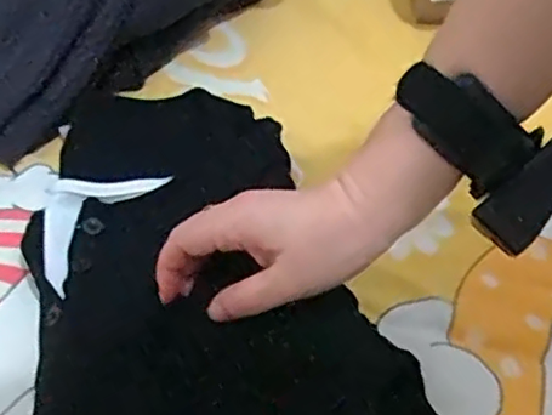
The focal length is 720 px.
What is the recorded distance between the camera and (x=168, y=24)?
21.94 inches

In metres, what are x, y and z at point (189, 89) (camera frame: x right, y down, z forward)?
(-0.068, -0.093, 0.559)

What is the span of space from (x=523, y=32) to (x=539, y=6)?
13 millimetres

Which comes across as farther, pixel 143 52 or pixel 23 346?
pixel 143 52

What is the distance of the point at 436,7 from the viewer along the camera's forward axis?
2.215 feet

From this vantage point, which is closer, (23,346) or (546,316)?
(23,346)

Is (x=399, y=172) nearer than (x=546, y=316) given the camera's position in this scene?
Yes

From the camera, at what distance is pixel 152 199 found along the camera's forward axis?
1.547ft

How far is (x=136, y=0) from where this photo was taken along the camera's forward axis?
0.522m

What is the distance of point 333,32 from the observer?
0.649 metres

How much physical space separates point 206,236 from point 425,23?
378mm

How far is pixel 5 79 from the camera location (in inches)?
19.40

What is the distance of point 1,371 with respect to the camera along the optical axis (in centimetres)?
38.9

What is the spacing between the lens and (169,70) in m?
0.578

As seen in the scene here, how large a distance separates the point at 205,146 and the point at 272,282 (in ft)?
0.534

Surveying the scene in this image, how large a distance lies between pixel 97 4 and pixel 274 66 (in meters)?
0.169

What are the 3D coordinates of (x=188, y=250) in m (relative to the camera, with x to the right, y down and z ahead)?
(-0.047, 0.023, 0.387)

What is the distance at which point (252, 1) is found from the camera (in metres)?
0.655

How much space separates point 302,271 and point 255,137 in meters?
0.170

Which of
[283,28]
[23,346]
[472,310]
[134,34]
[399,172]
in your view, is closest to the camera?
[399,172]

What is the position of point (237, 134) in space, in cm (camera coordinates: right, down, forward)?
(-2.8, -5.3, 51.7)

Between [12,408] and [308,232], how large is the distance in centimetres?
17.9

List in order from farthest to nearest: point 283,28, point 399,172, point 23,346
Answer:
1. point 283,28
2. point 23,346
3. point 399,172
